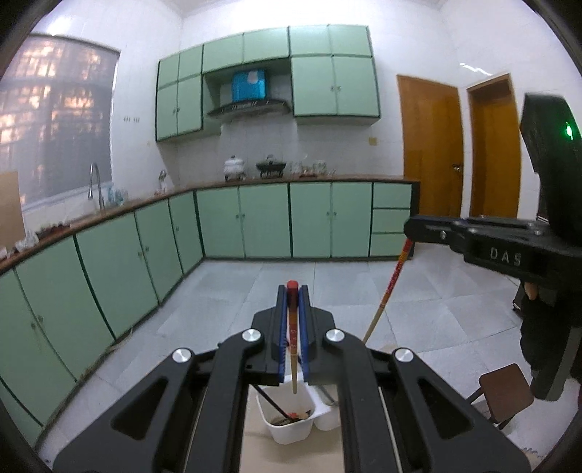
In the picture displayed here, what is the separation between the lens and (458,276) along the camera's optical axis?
1603 mm

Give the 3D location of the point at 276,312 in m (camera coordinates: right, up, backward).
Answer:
(-0.007, -0.033, -0.096)

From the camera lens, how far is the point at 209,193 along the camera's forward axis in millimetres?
2025

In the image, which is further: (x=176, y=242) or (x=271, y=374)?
(x=176, y=242)

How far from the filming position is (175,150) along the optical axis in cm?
239.7

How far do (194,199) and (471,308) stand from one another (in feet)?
8.504

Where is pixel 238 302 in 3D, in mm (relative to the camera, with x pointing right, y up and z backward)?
(-389, -459, -1534)

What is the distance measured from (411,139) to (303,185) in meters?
1.428

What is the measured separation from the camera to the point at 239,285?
178.5cm

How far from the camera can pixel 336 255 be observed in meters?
2.075

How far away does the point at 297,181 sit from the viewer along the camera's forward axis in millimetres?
1886

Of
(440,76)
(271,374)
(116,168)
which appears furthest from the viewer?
(440,76)

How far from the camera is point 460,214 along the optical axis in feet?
7.485

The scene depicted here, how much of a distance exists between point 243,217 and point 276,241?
38.3 cm

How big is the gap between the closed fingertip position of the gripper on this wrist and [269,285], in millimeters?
1675

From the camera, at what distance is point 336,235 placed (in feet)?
6.588

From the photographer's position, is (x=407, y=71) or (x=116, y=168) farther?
(x=407, y=71)

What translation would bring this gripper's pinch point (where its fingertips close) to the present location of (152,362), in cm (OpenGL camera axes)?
(-78.0, -65.1, -78.9)

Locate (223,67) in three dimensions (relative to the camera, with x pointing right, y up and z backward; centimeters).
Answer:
(-69.2, 169.9, -166.1)

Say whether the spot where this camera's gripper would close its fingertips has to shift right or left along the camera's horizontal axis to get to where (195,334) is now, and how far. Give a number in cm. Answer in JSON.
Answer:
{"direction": "left", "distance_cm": 59.5}

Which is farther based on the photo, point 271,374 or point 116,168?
point 116,168

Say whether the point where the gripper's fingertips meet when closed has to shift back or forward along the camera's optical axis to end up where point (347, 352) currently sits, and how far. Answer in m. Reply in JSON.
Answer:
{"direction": "back", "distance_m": 0.063}

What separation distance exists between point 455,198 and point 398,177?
1.106 m

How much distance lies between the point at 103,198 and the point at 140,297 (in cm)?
83.7

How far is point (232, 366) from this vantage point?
0.200ft

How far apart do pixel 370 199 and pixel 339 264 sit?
2.172 ft

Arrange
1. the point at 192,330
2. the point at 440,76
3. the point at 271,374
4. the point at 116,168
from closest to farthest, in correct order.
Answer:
the point at 271,374
the point at 192,330
the point at 116,168
the point at 440,76
